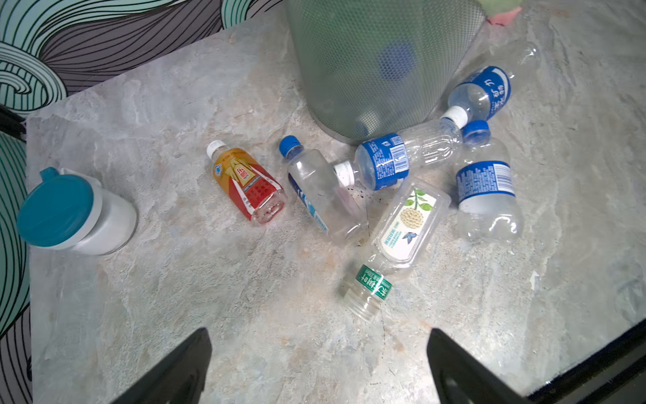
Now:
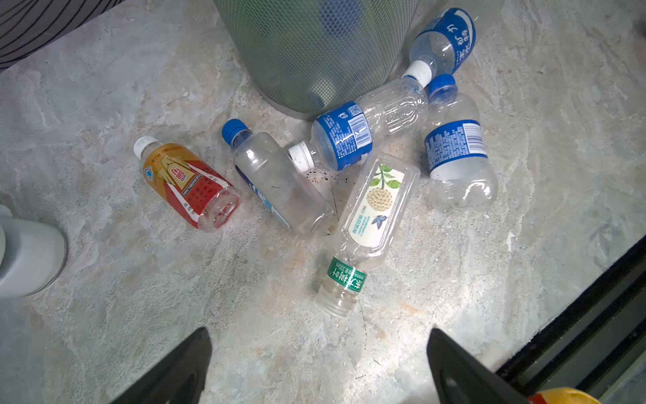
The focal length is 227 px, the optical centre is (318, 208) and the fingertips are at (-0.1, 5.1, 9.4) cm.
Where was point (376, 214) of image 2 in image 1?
[407, 231]
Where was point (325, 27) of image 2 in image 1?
[382, 70]
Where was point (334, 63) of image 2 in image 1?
[384, 100]
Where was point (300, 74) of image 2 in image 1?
[352, 105]
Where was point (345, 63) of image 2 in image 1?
[393, 101]
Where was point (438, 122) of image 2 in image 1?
[470, 160]
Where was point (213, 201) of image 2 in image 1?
[267, 199]
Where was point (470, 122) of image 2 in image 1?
[500, 163]
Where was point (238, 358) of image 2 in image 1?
[264, 343]
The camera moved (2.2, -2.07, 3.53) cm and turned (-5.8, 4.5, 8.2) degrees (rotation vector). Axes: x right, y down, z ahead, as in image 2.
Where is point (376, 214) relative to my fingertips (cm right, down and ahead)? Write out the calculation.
In image 1: (407, 231)
Lens distortion: small, but non-square pixels can throw off triangulation
Depth by eye ≈ 21.9 cm
Right of the camera = (x − centre x) × depth ÷ focal length = (376 − 318) × 21.9 ÷ 227 = 5.6 cm
Down from the camera = (y − centre y) × depth ÷ focal length = (214 − 208) × 21.9 ÷ 227 = 0.6 cm
Offset = (right, down, depth) − fingertips = (5.6, 0.6, 21.9) − (-0.1, 5.1, 9.4) = (5.7, -4.5, 12.5) cm
If I closed now, would that point be between the fingertips? no
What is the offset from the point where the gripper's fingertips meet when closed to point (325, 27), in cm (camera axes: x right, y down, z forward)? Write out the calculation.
In image 1: (382, 70)
Lens distortion: small, but non-square pixels can throw off triangulation
Depth by eye ≈ 19.0 cm
Right of the camera ≈ 0.6 cm
Down from the camera ≈ -14.2 cm
Offset = (right, down, depth) − fingertips = (0.6, -14.2, 19.0) − (-0.1, 5.1, 9.4) = (0.7, -19.3, 9.6) cm
If I closed now, would that point be between the fingertips? no
